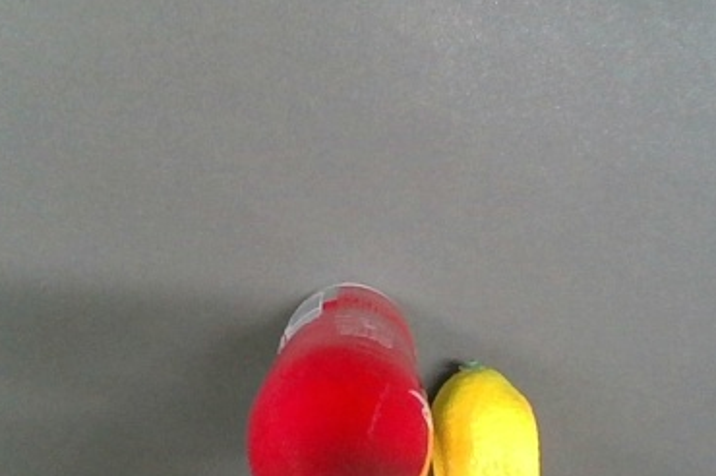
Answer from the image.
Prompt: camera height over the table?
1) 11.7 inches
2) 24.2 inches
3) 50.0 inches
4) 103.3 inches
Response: 1

